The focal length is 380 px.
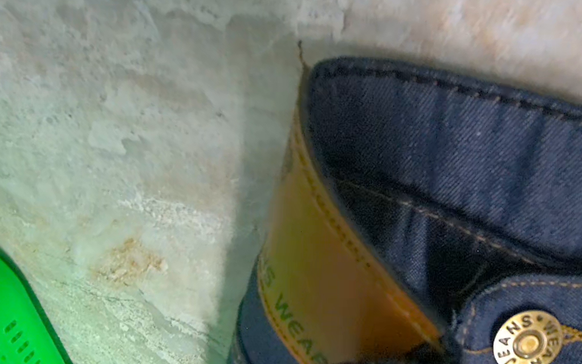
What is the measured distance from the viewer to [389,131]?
0.341 ft

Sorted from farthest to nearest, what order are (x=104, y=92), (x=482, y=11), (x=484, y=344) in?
(x=104, y=92)
(x=484, y=344)
(x=482, y=11)

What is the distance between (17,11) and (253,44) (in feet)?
0.30

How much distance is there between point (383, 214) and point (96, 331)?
0.671 ft

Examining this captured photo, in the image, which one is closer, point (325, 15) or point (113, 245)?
point (325, 15)

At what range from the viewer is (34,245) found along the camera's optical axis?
0.23m

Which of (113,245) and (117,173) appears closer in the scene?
(117,173)

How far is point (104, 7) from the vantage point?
0.456 feet

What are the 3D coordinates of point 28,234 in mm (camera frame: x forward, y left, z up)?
(224, 129, -26)

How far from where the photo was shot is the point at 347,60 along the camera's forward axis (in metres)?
0.10

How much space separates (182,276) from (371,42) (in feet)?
0.43

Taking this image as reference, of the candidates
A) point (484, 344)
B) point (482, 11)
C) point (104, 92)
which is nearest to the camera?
point (482, 11)

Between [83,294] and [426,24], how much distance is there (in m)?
0.22

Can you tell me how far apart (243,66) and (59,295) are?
7.40 inches

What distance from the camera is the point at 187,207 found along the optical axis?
16.1 cm

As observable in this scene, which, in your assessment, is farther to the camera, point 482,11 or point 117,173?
point 117,173

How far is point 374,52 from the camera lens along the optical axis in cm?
10.2

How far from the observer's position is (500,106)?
0.286ft

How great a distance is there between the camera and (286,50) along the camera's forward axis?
0.11 m

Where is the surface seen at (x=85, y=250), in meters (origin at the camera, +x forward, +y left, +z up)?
(0.208, 0.096, -0.032)

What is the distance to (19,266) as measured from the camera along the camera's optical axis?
244 mm

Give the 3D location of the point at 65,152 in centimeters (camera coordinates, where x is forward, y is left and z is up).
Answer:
(18.1, 8.9, 1.0)

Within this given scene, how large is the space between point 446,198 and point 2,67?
17.2 cm
